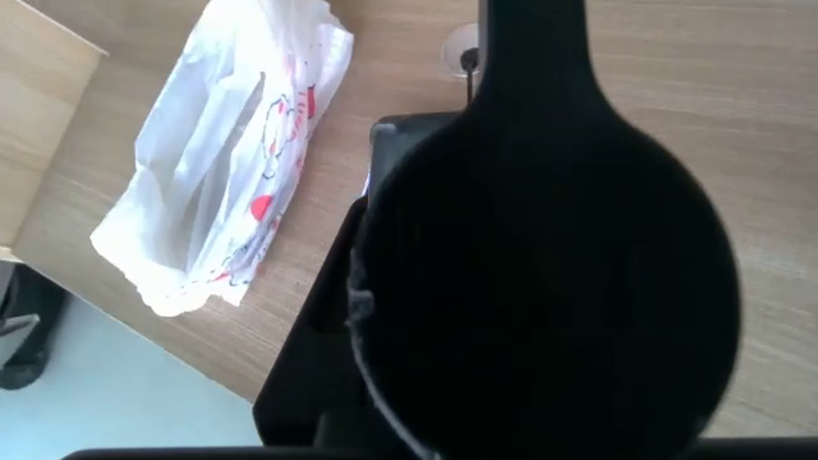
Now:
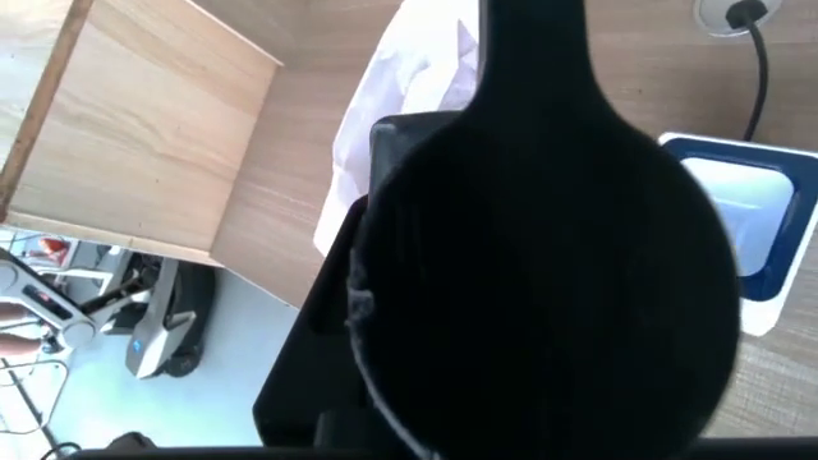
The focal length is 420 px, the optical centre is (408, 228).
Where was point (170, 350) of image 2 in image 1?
[3, 359]
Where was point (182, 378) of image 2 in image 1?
[20, 392]
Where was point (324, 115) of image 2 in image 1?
[141, 111]
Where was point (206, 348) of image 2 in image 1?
[52, 356]
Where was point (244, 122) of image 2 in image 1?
[58, 110]
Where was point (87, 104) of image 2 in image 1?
out of view
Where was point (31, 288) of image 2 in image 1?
out of view
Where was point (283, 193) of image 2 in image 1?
[94, 188]
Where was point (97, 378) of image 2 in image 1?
out of view
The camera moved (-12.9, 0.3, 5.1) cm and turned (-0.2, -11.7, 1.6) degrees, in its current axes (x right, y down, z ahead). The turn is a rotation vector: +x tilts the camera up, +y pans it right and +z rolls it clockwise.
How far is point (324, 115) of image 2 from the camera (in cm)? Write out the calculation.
Same point in image 1: (141, 111)
Lens distortion: small
With the camera's turn undone = (141, 111) rotated by (0.2, 11.7, -1.6) degrees = (246, 127)
Disparity in x = 246 - 324 = -78 px
Pixels from centre = 246 - 408 = -162 px
Depth = (focal length * move right - pixels from centre * move ahead) / disparity = (420 * (-12.9) - (-162) * 5.1) / (-78) = (-5418 - (-826.2)) / (-78) = -4591.8 / (-78) = 58.9 cm
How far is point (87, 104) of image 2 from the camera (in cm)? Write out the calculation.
Same point in image 1: out of view, so can't triangulate
Depth ~ 49.8 cm
